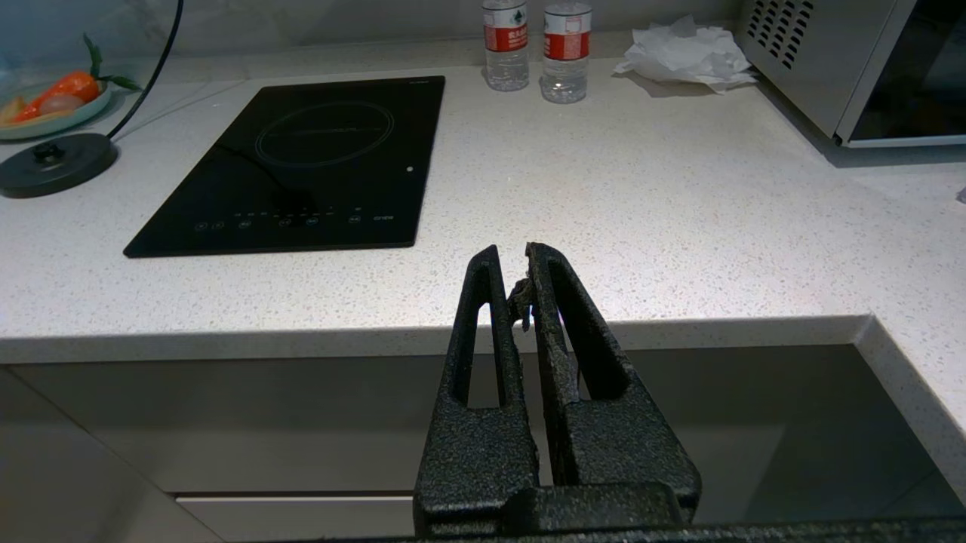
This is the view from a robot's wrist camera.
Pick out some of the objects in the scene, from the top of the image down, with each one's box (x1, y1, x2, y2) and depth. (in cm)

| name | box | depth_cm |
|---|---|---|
| silver microwave oven | [735, 0, 966, 147] | 49.1 |
| clear plastic water bottle | [482, 0, 529, 91] | 73.8 |
| clear plastic water bottle | [540, 0, 592, 104] | 64.1 |
| crumpled white plastic bag | [614, 15, 755, 94] | 73.6 |
| orange carrot | [12, 71, 100, 122] | 78.5 |
| black induction cooktop | [125, 76, 445, 258] | 61.5 |
| light green plate | [0, 85, 111, 140] | 75.5 |

